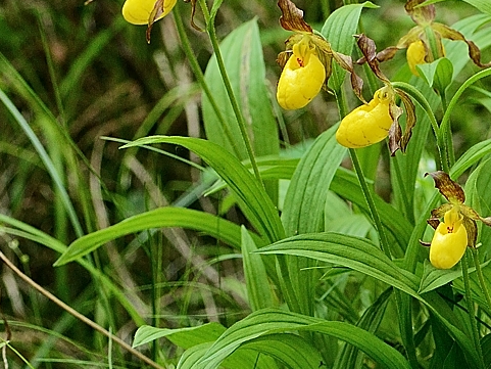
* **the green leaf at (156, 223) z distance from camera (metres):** 0.807
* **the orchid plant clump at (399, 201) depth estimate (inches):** 32.6
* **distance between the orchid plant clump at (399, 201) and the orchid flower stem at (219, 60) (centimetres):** 13.6
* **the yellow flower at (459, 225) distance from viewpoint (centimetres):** 68.4
